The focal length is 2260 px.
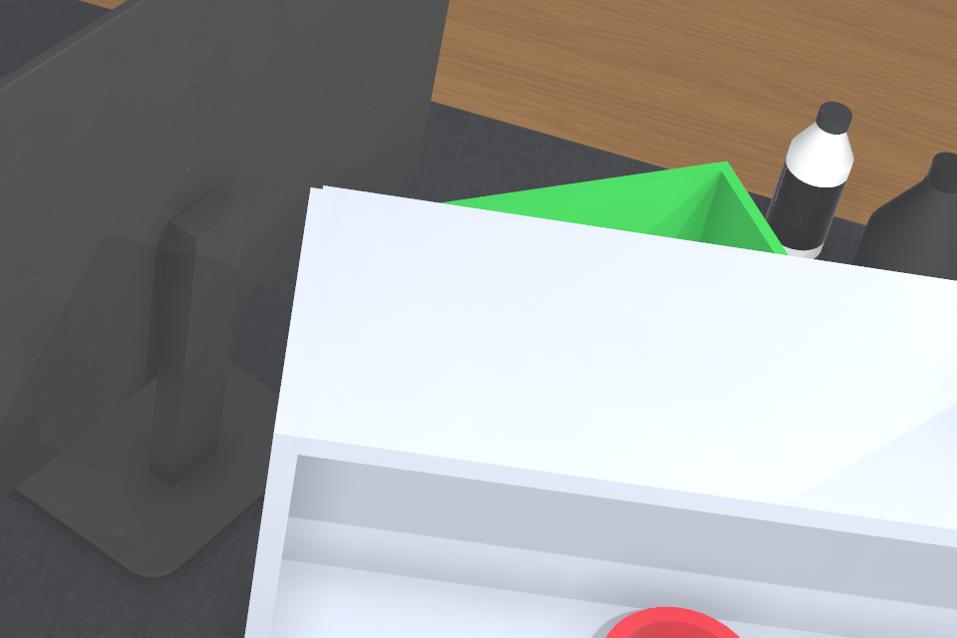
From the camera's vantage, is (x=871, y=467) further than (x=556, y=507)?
No

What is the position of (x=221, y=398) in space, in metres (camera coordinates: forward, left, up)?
(1.766, 0.200, -0.062)

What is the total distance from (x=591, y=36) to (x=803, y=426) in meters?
2.516

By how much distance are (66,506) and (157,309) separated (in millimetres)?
197

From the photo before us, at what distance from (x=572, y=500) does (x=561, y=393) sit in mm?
244

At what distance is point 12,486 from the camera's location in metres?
1.610

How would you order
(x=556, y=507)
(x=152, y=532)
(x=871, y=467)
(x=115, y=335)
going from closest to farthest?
1. (x=871, y=467)
2. (x=556, y=507)
3. (x=115, y=335)
4. (x=152, y=532)

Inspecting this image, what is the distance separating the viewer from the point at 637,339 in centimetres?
111.3

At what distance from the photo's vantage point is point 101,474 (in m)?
1.776

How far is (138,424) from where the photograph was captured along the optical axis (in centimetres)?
181.8

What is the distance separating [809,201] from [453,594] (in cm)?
79.9

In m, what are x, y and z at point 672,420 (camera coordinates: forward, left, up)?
(1.078, -0.092, -0.048)

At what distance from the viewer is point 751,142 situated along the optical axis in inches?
135.16

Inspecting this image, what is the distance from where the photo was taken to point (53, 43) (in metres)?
2.149

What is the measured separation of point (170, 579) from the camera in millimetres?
1727

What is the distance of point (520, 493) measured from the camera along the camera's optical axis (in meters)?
1.310

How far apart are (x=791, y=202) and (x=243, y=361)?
0.525 meters

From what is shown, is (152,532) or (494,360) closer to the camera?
(494,360)

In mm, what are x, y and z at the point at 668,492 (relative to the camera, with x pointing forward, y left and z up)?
(1048, -88, -81)

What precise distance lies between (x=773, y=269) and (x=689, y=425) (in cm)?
12.7

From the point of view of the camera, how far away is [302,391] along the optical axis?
105.2 centimetres

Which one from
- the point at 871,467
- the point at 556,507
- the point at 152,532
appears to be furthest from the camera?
the point at 152,532
